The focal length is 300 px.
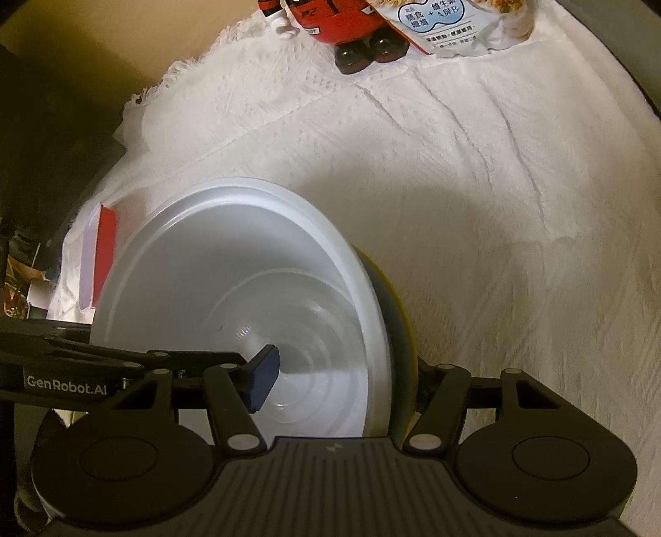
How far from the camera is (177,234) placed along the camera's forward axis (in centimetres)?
12.4

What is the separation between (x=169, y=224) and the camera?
0.391ft

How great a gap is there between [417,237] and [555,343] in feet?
0.368

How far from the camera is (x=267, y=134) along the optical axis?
0.325 metres

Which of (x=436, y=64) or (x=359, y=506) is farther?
(x=436, y=64)

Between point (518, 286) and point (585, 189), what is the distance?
8.3 centimetres

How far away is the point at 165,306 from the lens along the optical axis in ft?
0.444

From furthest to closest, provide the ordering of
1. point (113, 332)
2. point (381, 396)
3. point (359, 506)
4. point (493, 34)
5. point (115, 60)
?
point (115, 60) > point (493, 34) > point (113, 332) > point (381, 396) > point (359, 506)

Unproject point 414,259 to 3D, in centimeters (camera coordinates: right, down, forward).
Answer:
(5.4, -1.1, 19.7)

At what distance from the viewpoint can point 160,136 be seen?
41.3 cm

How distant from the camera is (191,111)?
38.2cm

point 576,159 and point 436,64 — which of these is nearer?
point 576,159

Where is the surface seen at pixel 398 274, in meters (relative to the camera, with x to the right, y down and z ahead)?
(0.043, -0.001, 0.199)

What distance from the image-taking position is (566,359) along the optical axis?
0.422 feet

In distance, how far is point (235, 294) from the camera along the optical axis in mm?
155

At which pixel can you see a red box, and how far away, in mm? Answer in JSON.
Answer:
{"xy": [101, 256], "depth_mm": 370}

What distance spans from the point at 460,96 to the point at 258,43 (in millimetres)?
292

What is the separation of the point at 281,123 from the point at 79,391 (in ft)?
1.065
